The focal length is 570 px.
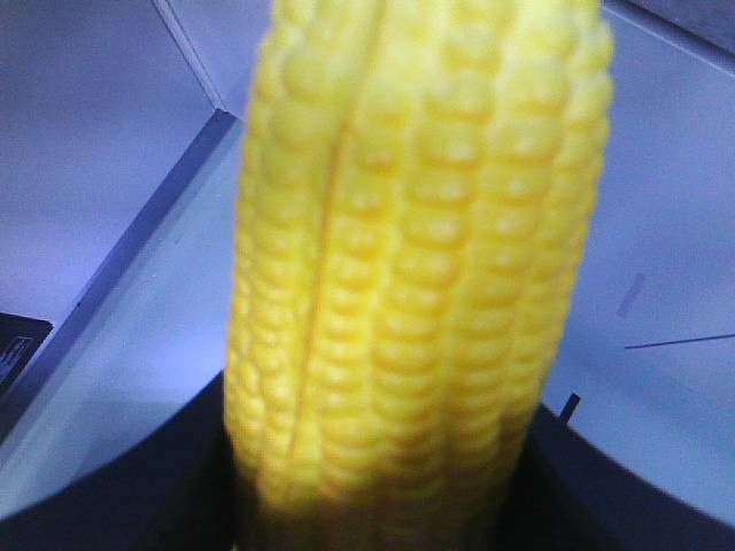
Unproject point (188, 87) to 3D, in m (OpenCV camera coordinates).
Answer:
(-0.321, -0.305, 1.027)

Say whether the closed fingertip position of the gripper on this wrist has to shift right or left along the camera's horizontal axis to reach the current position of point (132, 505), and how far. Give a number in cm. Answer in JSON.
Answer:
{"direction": "left", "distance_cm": 2.7}

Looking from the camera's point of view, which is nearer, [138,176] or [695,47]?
[695,47]

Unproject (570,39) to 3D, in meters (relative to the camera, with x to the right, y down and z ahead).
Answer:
(0.023, -0.025, 0.066)

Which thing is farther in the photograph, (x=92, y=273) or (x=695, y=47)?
(x=92, y=273)

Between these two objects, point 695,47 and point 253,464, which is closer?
point 253,464

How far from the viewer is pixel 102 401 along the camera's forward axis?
45.98 inches

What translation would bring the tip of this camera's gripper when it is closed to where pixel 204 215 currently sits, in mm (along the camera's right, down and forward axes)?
(-359, -123, 1136)

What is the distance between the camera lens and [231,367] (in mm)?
84

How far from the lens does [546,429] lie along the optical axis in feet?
0.284

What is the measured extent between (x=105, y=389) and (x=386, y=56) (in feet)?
4.164

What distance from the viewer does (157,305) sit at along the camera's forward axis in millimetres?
1224

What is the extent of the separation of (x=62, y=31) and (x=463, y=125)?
0.844 metres

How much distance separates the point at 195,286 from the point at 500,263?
1.237 meters

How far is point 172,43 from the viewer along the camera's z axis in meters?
0.921

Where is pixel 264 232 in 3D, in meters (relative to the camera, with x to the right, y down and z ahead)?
(-0.013, -0.003, 0.072)

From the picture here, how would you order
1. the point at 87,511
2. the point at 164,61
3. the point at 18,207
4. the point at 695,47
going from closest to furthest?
the point at 87,511 < the point at 695,47 < the point at 18,207 < the point at 164,61

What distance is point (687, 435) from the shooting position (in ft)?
3.577

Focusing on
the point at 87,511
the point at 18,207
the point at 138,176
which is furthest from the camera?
the point at 138,176

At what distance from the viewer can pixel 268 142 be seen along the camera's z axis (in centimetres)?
6.9

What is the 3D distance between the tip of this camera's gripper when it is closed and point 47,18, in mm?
800

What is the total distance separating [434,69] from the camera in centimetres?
6.3

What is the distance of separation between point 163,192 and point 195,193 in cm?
8.2

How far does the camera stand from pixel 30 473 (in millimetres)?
1123

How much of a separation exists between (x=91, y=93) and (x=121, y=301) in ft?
1.717

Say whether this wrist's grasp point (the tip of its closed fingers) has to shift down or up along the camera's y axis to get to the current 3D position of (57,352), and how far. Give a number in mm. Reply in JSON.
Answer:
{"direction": "down", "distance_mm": 164}

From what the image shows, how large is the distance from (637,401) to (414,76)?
1.201 metres
